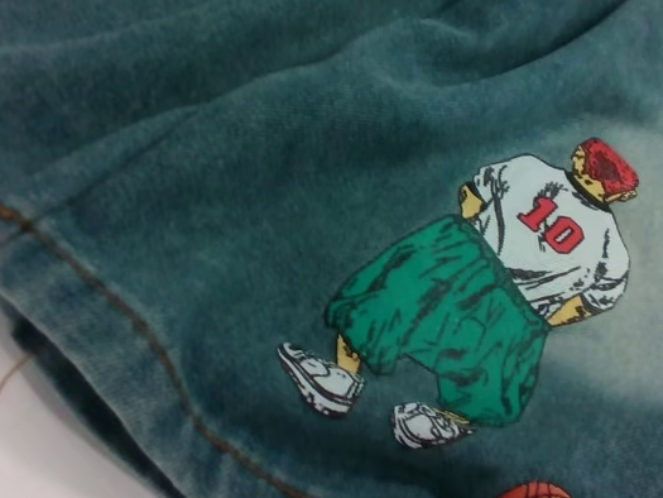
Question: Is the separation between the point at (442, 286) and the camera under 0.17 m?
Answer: No

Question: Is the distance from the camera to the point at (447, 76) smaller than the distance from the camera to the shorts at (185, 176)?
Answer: No

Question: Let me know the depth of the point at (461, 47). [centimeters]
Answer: 24.9 cm

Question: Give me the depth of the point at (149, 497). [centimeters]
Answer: 17.5 cm

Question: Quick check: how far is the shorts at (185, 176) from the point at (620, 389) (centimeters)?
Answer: 14.2 cm

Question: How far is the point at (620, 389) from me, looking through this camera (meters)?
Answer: 0.231 m

